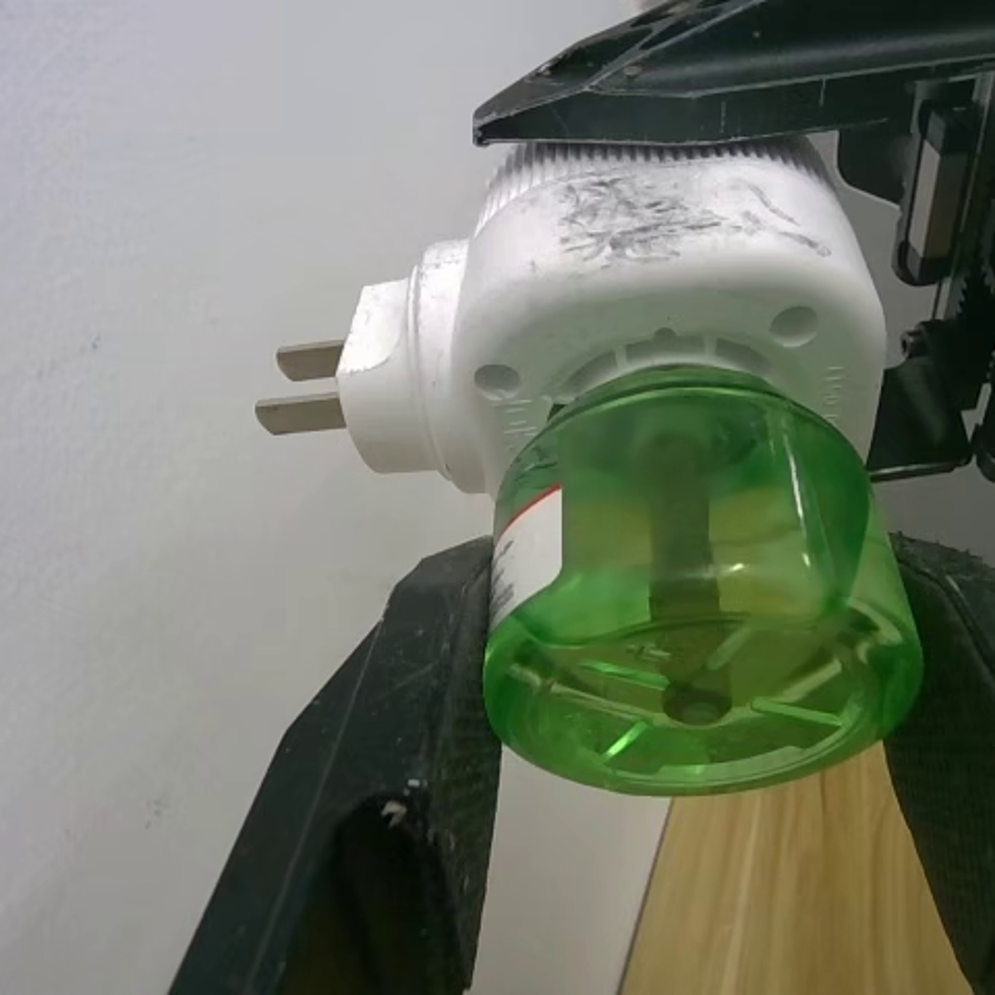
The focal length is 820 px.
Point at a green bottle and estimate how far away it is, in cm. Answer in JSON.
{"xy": [703, 633], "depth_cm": 6.8}
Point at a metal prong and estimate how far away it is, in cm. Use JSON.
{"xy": [316, 413], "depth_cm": 10.5}
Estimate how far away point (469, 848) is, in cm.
6.8
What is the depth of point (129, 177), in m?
0.18
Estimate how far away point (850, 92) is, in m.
0.09
